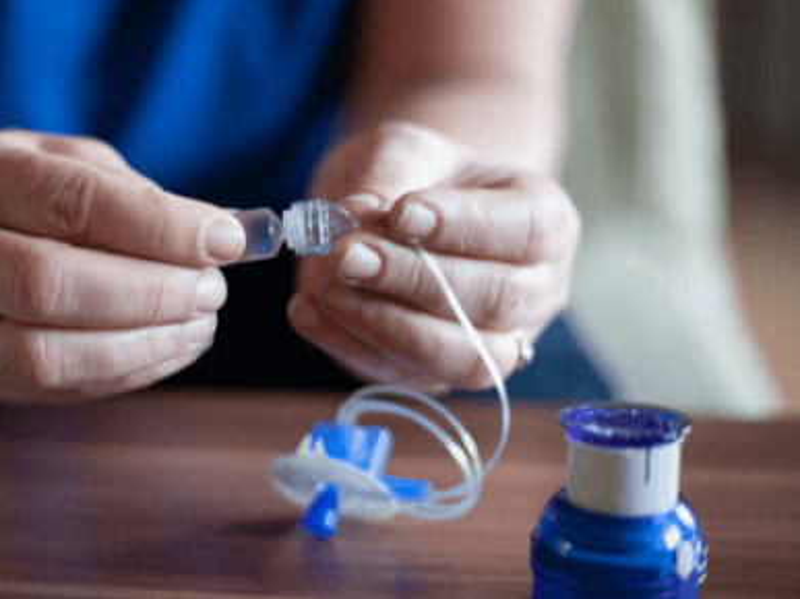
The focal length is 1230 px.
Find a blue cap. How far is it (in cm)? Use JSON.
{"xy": [625, 424], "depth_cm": 34.2}
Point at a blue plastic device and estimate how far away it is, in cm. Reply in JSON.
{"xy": [344, 478], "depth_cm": 38.5}
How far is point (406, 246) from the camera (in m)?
0.417
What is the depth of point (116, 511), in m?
0.401
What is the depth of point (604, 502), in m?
0.327
